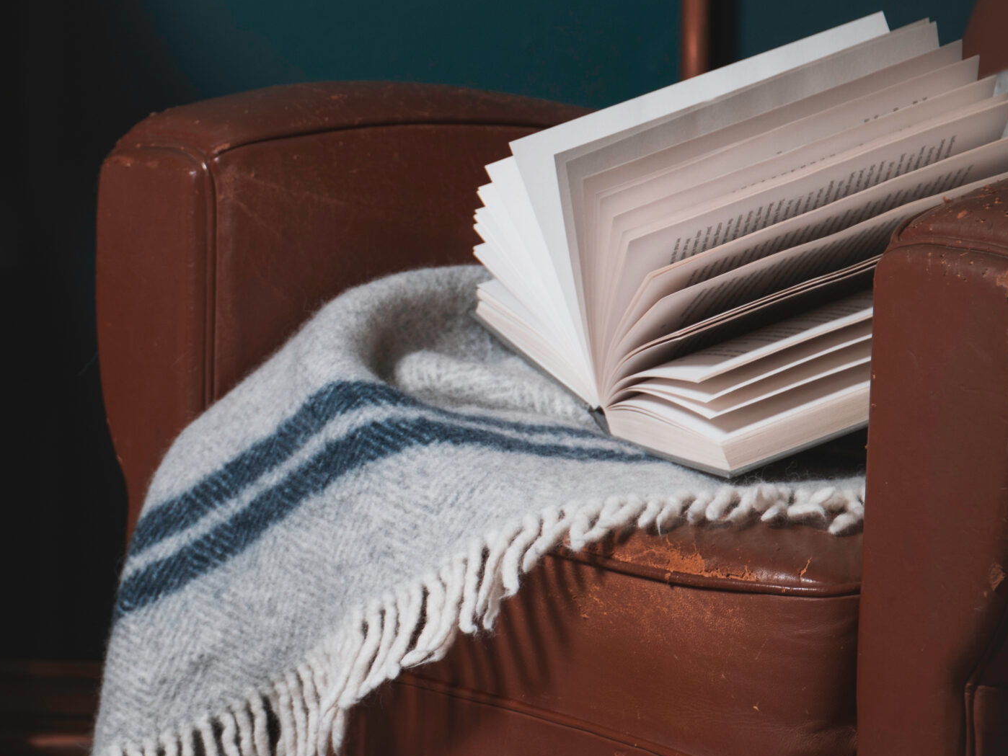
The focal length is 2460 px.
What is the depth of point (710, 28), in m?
1.807
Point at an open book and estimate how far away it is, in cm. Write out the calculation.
Location: (736, 236)
Edge pixels: (536, 362), (991, 81)
Size in the image = √((991 - 536)² + (362 - 81)²) = 535 px
Real size ≈ 27.4 cm
Distance = focal length × real size / size in the image = 2460 × 27.4 / 535 = 126.0 cm
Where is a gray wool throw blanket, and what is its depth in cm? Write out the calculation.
Location: (363, 538)
Edge pixels: (103, 692), (856, 471)
Size in the image = √((856 - 103)² + (692 - 471)²) = 785 px
Real size ≈ 40.0 cm
Distance = focal length × real size / size in the image = 2460 × 40.0 / 785 = 125.4 cm
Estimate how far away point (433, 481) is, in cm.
120.2
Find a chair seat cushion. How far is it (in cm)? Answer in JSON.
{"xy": [634, 687], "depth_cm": 114.2}
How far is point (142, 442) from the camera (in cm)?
144.5
